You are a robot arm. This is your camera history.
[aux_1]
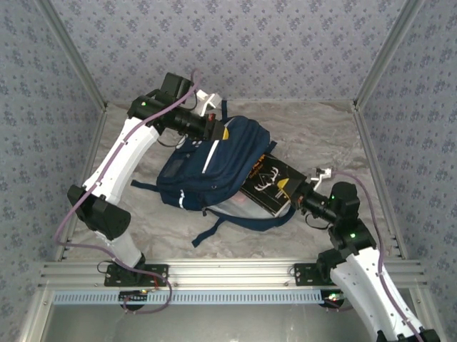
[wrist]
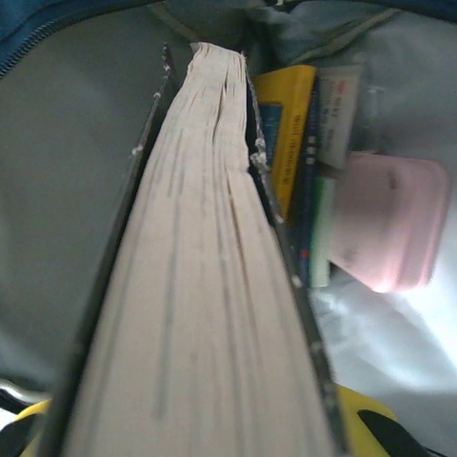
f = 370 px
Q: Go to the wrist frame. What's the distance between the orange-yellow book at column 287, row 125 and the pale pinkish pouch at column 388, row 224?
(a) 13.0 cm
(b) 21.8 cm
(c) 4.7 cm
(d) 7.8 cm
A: a
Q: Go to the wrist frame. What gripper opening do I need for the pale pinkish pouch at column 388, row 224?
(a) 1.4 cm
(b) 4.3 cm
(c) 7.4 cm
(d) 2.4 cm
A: c
